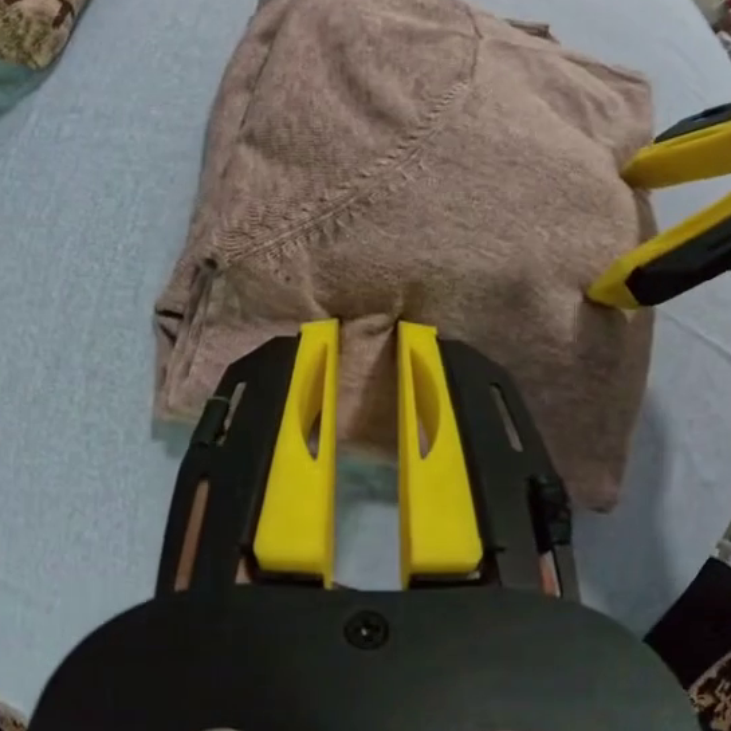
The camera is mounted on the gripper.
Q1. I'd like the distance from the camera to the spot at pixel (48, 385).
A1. 16.7 centimetres

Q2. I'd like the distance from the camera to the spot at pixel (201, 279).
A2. 16.4 centimetres

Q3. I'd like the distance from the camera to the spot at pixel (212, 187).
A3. 16.3 centimetres

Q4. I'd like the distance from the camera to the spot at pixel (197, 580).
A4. 5.9 centimetres

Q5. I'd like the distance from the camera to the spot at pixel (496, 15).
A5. 20.4 centimetres

